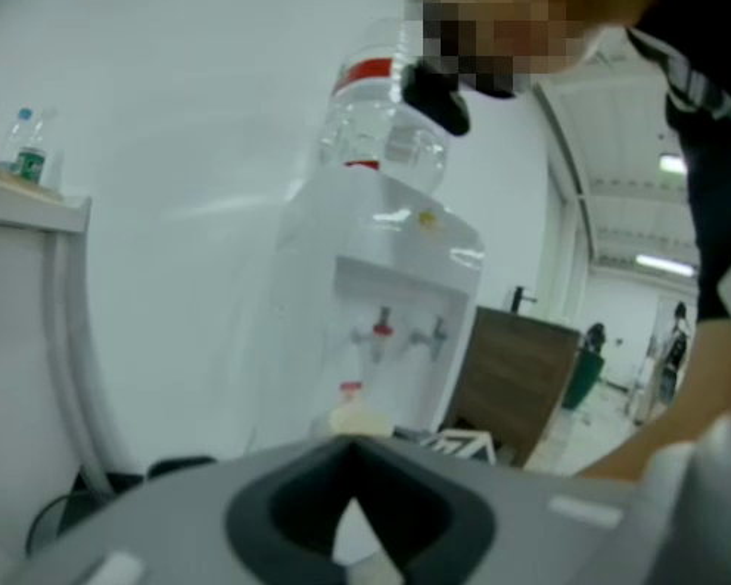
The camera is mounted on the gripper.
Query: The dispenser located at x=386, y=316 or the spot at x=207, y=316: which one is nearer the camera?
Result: The dispenser located at x=386, y=316.
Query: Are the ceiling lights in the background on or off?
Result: The ceiling lights are on.
Query: Does the spot at x=317, y=181 sit beyond the 44cm mark from the camera? Return a boolean.
Result: False
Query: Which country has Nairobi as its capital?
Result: Kenya
Query: Of the two, the spot at x=398, y=235 and the spot at x=167, y=373, which one is farther back?
Result: The spot at x=167, y=373.
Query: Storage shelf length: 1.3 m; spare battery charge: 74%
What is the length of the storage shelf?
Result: 1.3 m
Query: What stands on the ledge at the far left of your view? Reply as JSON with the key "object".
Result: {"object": "plastic bottles"}
Query: Tell me the distance from the viewpoint to the spot at x=327, y=137. Use centimeters.
Result: 34cm.
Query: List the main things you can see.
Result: Water dispenser, large water jug, small bottles, wooden panel, green bin, ceiling lights, a person, gripper
